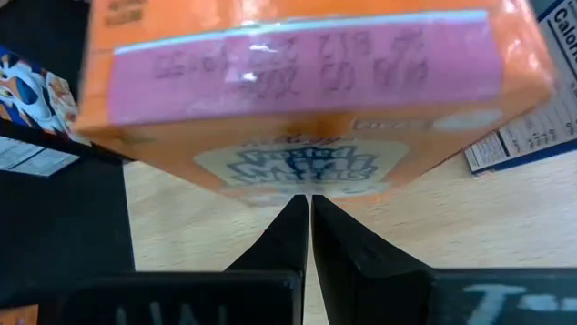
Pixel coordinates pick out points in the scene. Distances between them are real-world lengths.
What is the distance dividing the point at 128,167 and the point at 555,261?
0.757 ft

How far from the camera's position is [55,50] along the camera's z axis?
25.2 centimetres

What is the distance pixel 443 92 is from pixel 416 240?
124 mm

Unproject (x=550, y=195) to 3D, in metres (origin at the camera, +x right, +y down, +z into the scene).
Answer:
(0.131, 0.016, 0.147)

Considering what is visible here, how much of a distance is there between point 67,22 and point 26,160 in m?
0.14

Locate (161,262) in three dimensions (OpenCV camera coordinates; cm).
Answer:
(-7.0, 5.5, 16.2)

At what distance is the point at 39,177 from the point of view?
229mm

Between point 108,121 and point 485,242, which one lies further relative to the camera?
point 485,242

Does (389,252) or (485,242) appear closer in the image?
(389,252)

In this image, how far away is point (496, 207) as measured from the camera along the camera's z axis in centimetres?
14.9

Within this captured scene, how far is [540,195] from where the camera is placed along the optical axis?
14.7 cm

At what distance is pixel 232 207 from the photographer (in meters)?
0.16

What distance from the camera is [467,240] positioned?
14.7 cm

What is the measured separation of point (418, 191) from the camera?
0.15 meters

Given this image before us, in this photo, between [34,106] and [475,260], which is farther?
[34,106]

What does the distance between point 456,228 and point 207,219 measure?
131 millimetres

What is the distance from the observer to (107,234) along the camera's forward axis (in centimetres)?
21.3
